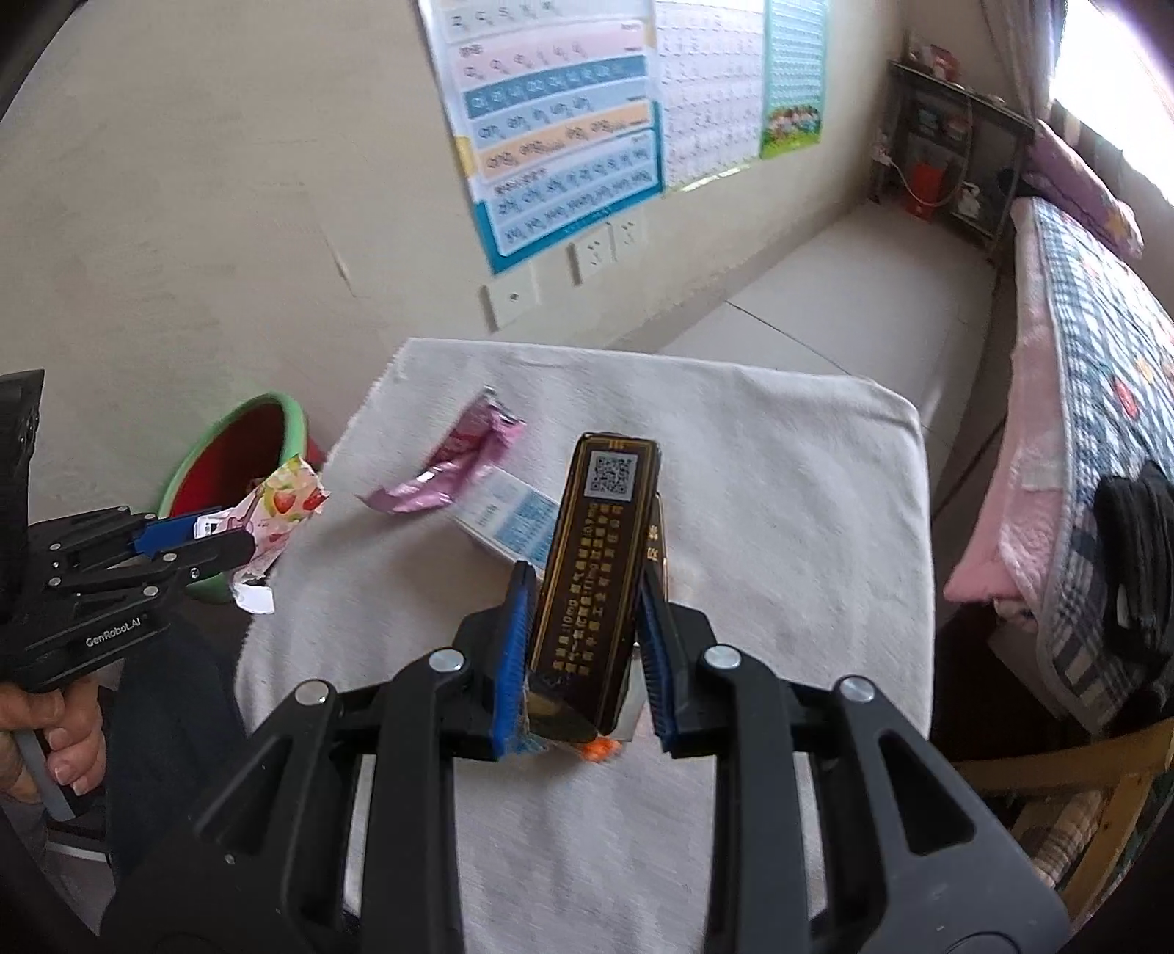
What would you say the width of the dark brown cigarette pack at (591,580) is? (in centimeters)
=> 2.4 cm
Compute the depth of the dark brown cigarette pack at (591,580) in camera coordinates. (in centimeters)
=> 10.7 cm
